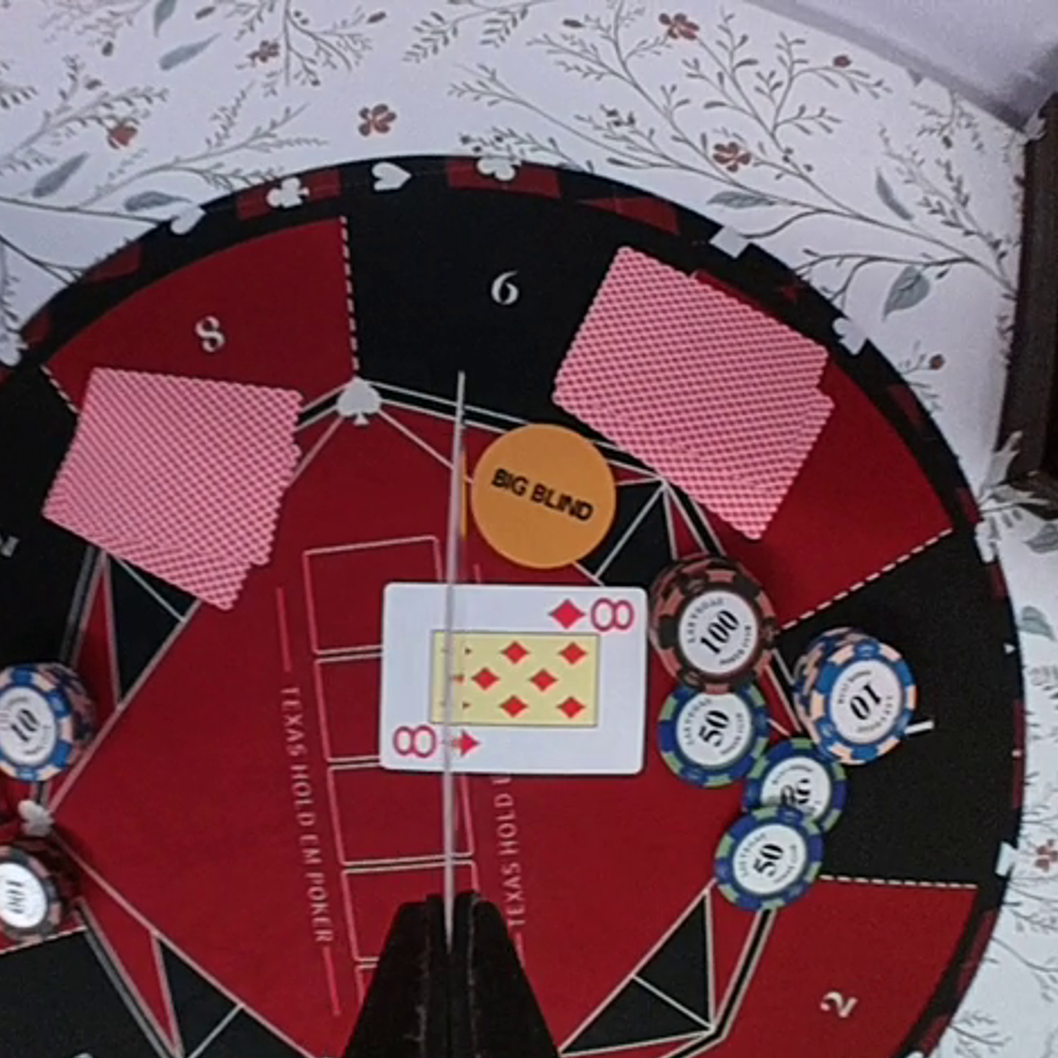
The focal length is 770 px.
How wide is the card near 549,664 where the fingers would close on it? Roughly 87 mm
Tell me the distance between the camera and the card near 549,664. Roughly 251 mm
